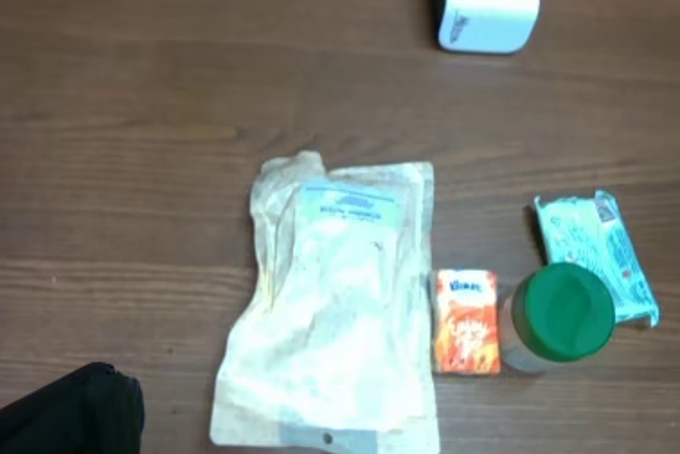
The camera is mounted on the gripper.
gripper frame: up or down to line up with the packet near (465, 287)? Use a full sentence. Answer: In the gripper's frame, the vertical direction toward the packet near (465, 287) is down.
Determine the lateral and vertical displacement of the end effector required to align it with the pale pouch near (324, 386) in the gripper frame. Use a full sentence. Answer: Aligning the claw with the pale pouch near (324, 386) in the gripper frame takes 5.8 cm left and 22.5 cm down.
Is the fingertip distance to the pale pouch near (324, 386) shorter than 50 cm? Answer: yep
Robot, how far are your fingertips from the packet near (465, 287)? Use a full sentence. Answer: From the fingertips, the distance to the packet near (465, 287) comes to 35.1 cm.
